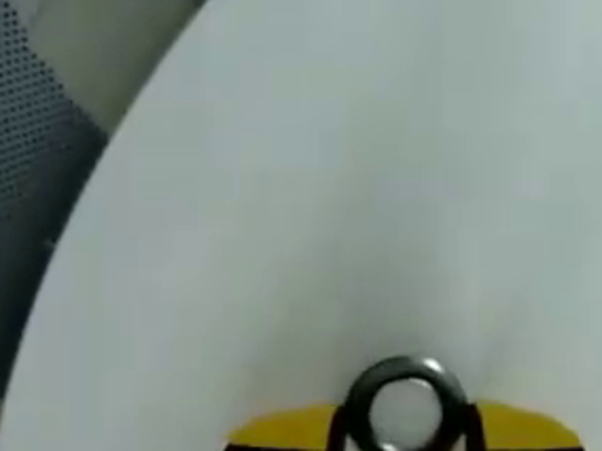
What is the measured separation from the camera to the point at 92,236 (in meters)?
0.16

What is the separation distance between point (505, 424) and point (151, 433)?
111 mm

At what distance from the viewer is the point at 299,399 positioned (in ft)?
0.42

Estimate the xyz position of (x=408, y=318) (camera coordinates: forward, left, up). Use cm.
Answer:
(12.7, -3.1, -2.8)

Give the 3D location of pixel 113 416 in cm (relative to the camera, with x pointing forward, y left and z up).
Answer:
(14.0, 6.9, -6.6)

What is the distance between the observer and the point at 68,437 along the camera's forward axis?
142 millimetres

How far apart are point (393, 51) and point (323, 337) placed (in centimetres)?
10.3

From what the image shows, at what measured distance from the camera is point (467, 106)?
0.463 ft

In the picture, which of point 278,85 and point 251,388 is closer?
point 251,388

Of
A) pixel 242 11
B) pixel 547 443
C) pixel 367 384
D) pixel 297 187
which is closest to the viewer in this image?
pixel 547 443

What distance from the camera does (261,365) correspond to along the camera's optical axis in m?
0.13

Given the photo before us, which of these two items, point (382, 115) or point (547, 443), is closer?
point (547, 443)

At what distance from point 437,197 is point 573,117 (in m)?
0.06

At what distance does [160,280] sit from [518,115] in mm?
135

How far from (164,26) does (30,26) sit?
0.212 ft

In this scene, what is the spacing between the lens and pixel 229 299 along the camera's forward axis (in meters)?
0.14

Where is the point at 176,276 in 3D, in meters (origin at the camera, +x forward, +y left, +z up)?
(0.148, 0.042, -0.017)

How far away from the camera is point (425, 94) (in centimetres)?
14.6

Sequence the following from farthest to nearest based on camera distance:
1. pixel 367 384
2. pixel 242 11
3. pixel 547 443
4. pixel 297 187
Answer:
pixel 242 11, pixel 297 187, pixel 367 384, pixel 547 443

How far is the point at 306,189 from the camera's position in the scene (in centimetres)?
14.6

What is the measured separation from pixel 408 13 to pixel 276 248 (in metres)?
0.10

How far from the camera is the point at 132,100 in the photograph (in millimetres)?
191

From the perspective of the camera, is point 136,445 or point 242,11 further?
point 242,11
